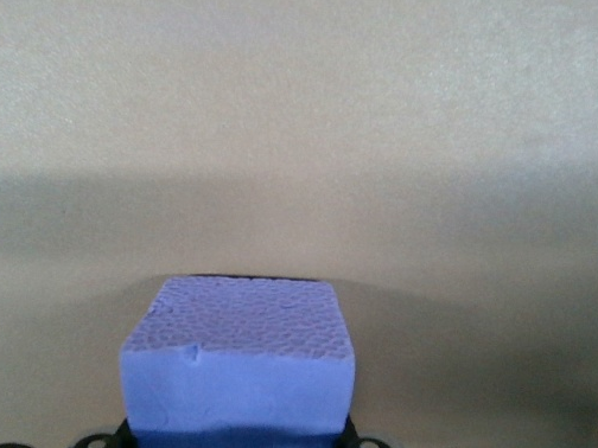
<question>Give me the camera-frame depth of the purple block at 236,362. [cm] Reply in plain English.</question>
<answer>The distance between the lens and the purple block at 236,362 is 11.0 centimeters.</answer>
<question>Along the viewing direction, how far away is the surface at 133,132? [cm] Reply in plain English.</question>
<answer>The surface at 133,132 has a depth from the camera of 16.2 centimeters.</answer>
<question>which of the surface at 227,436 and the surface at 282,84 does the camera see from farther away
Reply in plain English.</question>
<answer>As for the surface at 227,436 and the surface at 282,84, the farther away is the surface at 282,84.</answer>
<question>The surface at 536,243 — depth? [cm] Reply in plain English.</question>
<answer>The estimated depth of the surface at 536,243 from the camera is 17.2 centimeters.</answer>
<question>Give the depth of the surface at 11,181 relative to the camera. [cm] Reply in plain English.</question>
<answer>From where the picture was taken, the surface at 11,181 is about 16.4 centimeters away.</answer>
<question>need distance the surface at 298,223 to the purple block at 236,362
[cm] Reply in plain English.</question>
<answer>Going straight from the surface at 298,223 to the purple block at 236,362 covers 7.0 centimeters.</answer>
